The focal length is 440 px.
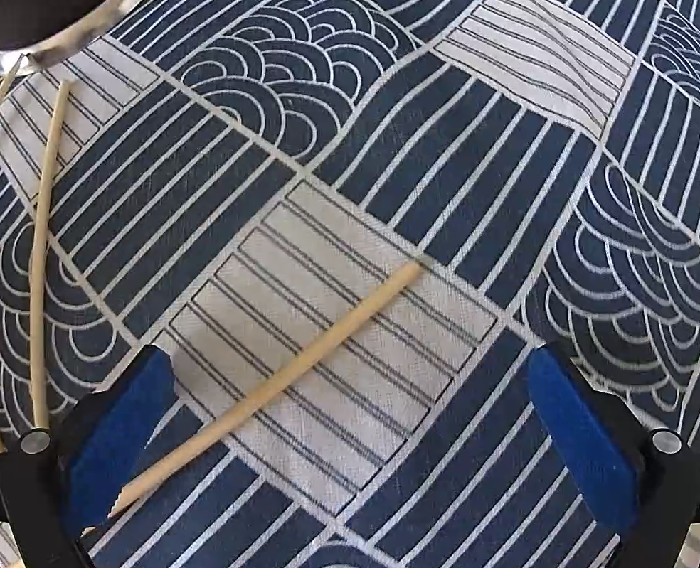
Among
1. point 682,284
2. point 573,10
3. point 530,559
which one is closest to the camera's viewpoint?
point 530,559

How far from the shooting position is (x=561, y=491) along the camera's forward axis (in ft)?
0.35

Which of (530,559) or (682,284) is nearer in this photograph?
(530,559)

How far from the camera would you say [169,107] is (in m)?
0.14

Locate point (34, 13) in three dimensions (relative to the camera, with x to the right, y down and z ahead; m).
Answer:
(-0.145, -0.117, 0.131)

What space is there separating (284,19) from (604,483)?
0.617 ft

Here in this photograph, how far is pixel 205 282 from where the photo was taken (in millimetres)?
125

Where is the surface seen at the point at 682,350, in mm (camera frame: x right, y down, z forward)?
(112, 27, 116)

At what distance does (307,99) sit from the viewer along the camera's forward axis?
14.2cm

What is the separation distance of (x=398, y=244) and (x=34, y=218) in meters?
0.13

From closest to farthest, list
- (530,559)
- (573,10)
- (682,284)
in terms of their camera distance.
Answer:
(530,559) < (682,284) < (573,10)

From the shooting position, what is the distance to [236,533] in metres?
0.10

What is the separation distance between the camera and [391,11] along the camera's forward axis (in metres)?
0.15

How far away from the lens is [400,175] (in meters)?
0.13

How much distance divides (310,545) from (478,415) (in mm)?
58

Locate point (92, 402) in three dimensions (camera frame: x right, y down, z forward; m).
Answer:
(-0.056, 0.028, 0.082)

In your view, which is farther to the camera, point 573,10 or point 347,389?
point 573,10

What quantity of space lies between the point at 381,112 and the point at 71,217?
0.12 meters

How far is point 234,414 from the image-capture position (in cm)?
11.4

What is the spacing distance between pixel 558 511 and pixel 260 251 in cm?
11.8

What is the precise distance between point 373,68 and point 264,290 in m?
0.09

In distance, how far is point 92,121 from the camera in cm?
14.2

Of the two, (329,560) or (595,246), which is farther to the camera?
(595,246)
